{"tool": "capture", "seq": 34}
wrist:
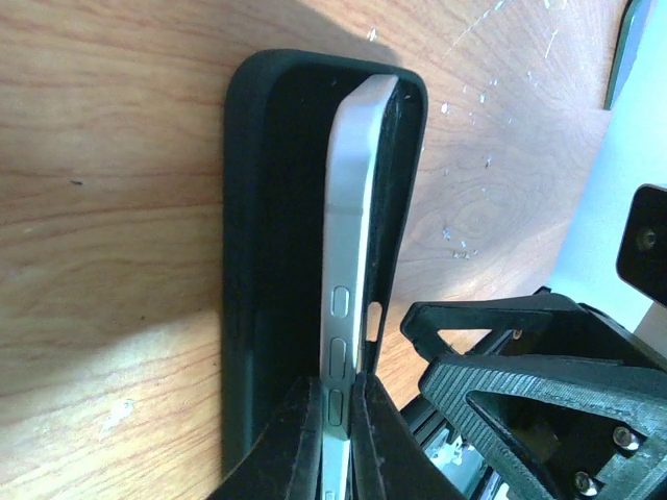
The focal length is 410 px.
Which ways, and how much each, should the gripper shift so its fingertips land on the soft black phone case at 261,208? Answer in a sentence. The arm brings its fingertips to the soft black phone case at 261,208 by translating the gripper 18 mm left, 39 mm up and 22 mm forward.
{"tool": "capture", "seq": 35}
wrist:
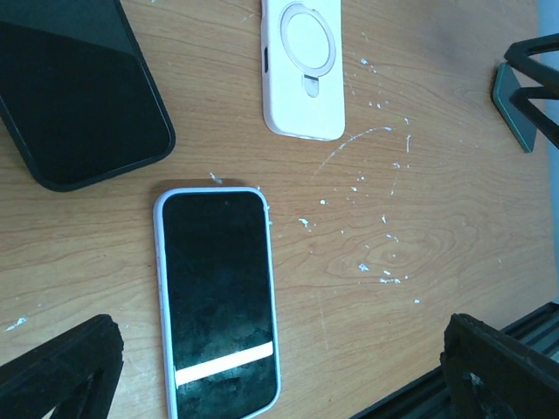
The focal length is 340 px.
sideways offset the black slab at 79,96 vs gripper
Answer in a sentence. Measured left/right from the fingertips, the black slab at 79,96 sits 104 mm left.
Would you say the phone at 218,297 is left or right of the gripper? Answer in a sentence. In this image, the phone at 218,297 sits on the gripper's left.
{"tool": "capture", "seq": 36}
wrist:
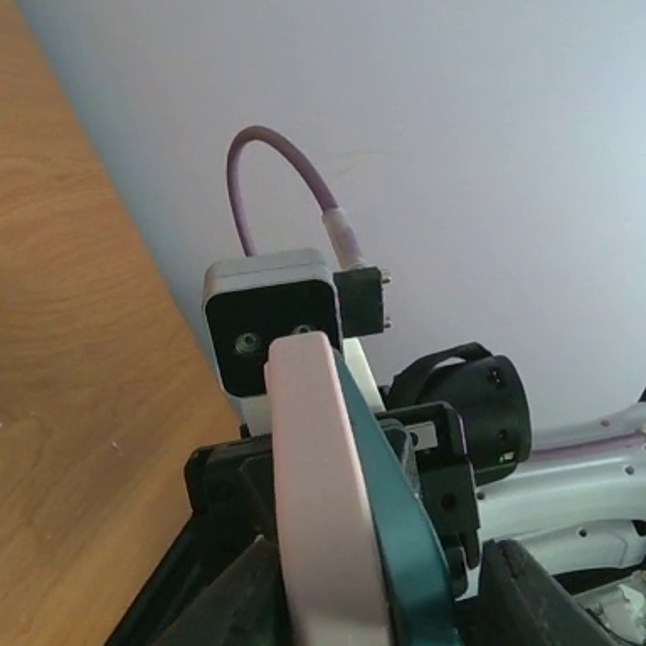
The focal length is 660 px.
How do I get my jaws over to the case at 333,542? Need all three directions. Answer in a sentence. Expressed in the hand's own frame, the displacement to the case at 333,542 is 6 mm left, 17 mm up and 11 mm back.
